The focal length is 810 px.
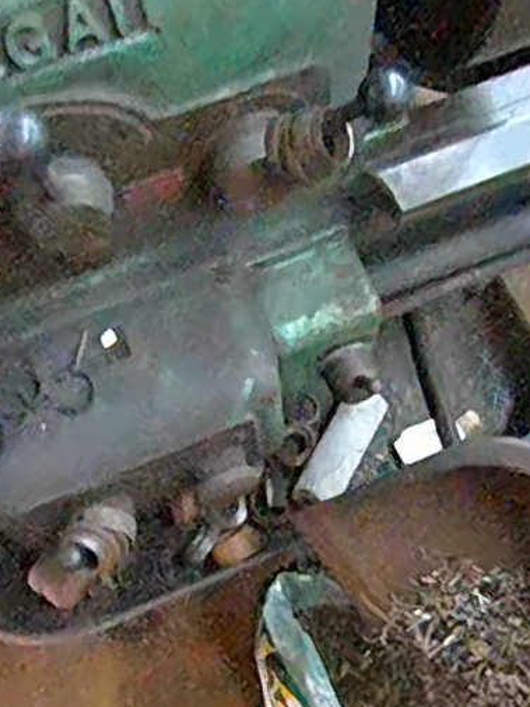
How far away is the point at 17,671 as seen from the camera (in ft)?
3.789

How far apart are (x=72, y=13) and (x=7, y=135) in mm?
96

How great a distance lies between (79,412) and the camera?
638 mm

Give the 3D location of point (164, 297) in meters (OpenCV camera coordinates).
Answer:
(-0.081, -0.045, 0.653)

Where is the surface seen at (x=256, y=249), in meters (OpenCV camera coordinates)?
(-0.007, -0.085, 0.670)

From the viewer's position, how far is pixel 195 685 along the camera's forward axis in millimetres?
1134

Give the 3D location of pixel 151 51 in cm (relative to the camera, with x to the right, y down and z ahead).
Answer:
(-6.3, -16.8, 45.6)

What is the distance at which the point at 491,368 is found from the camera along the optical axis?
911 mm

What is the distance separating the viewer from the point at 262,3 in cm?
46.7

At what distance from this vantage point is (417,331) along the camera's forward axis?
3.046 ft

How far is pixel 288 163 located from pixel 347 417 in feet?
1.326

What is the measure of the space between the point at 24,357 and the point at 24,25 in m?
0.267

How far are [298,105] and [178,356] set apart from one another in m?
0.234

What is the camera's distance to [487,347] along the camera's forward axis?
912mm

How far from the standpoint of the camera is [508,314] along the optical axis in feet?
2.970

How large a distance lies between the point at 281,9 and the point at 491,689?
57.1 centimetres

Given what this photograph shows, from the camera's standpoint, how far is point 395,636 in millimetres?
717

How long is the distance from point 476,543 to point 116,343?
34.7 cm
